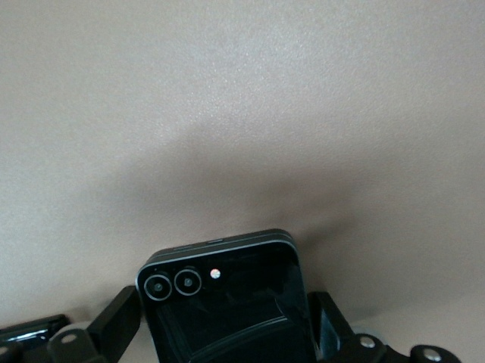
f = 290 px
Right now, the black flip phone at (227, 302) is 4.3 centimeters from the gripper tips.
